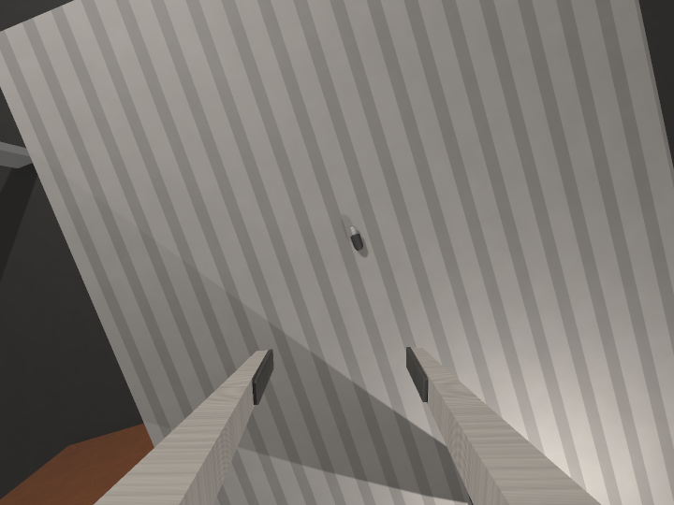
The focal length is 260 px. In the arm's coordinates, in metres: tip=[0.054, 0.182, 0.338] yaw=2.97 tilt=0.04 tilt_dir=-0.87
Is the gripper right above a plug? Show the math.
Plug: at (356, 238)
Going straight down, the gripper lands at: (344, 263)
Error right in the picture ≈ 0.019 m
Error up in the picture ≈ 0.042 m
Picture right, in the arm's axes = (cos(yaw), sin(yaw)) = (cos(2.97), sin(2.97)) = (-0.985, 0.171)
Picture up, in the arm's axes = (-sin(yaw), cos(yaw)) = (-0.171, -0.985)
Move = error right × picture right + error up × picture up = 0.019 × (-0.985, 0.171) + 0.042 × (-0.171, -0.985) = (-0.026, -0.038) m
Target = tip + move = (0.054, 0.182) + (-0.026, -0.038) = (0.028, 0.144) m
Distance to move = √((-0.026)² + (-0.038)²) = 0.046 m
Lined up (within 0.02 m)? 0.046 ≥ 0.02, so no
